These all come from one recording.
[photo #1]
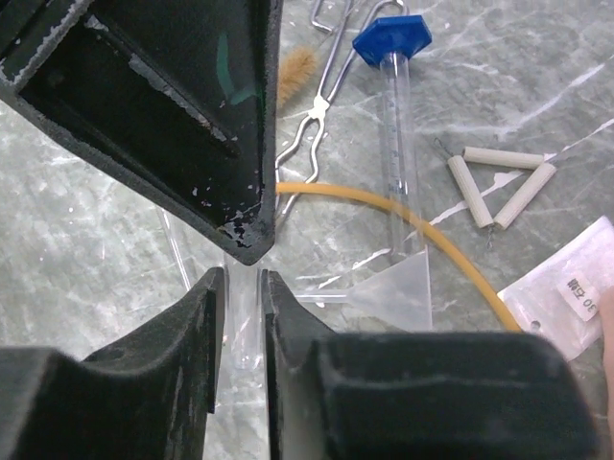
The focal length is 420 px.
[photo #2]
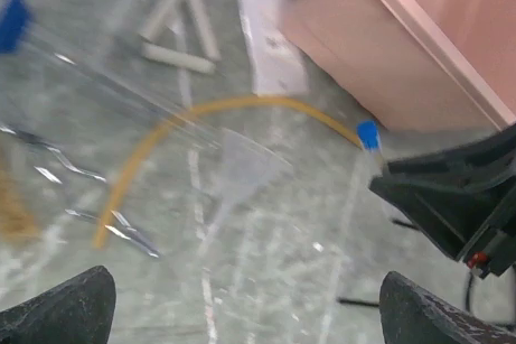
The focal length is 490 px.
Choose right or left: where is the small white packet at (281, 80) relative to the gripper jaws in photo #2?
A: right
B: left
A

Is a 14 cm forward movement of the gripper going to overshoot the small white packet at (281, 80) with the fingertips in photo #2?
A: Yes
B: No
B

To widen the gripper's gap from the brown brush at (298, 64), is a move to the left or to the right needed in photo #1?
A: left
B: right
A

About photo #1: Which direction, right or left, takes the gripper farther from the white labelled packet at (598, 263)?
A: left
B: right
A

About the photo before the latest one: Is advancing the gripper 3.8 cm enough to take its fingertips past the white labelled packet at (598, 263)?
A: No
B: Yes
A

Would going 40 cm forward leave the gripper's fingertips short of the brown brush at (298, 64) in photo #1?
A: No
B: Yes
A

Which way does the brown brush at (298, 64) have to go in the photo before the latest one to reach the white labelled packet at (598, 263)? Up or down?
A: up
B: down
B

